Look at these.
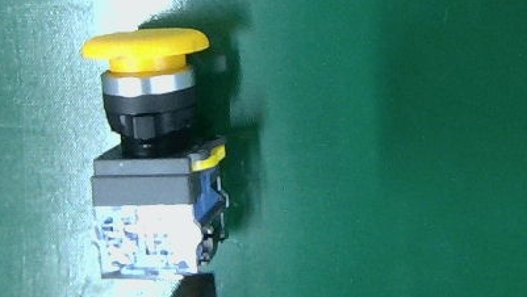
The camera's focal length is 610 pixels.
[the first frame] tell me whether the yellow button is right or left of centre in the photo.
left
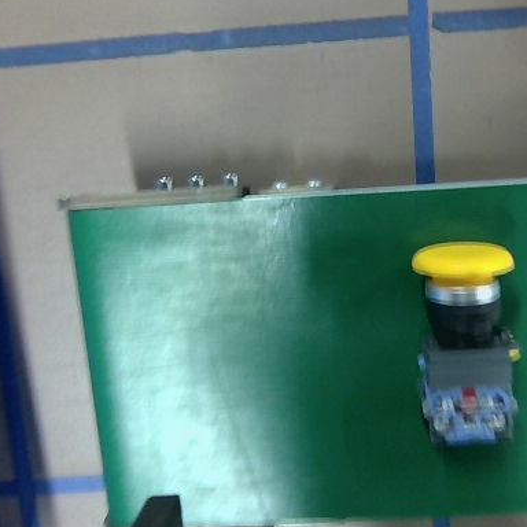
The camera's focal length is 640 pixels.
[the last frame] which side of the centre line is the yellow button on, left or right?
right
